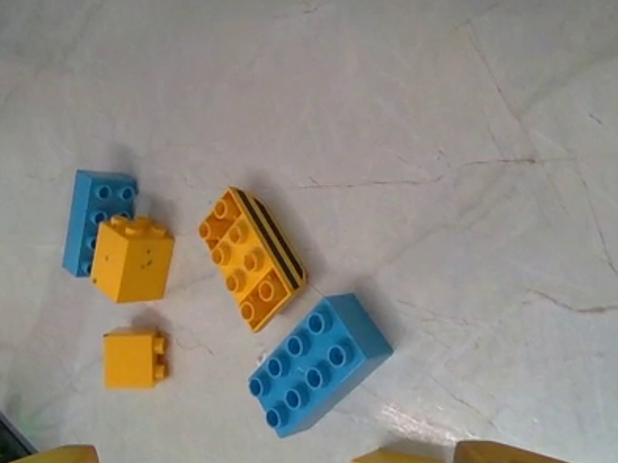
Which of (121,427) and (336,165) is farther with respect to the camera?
(121,427)

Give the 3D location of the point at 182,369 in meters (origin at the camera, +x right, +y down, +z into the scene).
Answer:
(-0.073, 0.079, 0.348)

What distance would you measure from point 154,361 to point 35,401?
19.3 centimetres

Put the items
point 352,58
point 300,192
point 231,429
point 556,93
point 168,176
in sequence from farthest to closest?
point 168,176 → point 231,429 → point 300,192 → point 352,58 → point 556,93

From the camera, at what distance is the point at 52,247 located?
45.4 centimetres

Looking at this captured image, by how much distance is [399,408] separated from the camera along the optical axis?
9.95 inches

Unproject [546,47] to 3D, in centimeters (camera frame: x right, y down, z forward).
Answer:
(8.0, -6.2, 21.4)

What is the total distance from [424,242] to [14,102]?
0.40m

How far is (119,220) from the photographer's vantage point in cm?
34.3

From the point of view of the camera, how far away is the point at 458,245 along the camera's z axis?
235 millimetres

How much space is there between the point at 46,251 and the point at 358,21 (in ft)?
1.03

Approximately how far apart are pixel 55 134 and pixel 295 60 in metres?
0.24

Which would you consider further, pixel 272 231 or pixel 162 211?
pixel 162 211

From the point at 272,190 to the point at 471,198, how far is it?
4.07 inches

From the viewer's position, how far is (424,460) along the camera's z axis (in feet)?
0.79

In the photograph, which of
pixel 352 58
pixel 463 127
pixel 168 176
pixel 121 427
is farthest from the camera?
pixel 121 427

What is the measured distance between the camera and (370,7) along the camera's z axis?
26.2 centimetres

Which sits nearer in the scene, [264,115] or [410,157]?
[410,157]

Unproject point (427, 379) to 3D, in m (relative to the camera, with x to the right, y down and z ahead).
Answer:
(0.046, 0.058, 0.244)

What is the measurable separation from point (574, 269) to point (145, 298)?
0.23m

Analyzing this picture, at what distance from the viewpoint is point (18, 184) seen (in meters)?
0.49

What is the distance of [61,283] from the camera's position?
44.5cm

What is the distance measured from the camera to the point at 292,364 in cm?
26.6
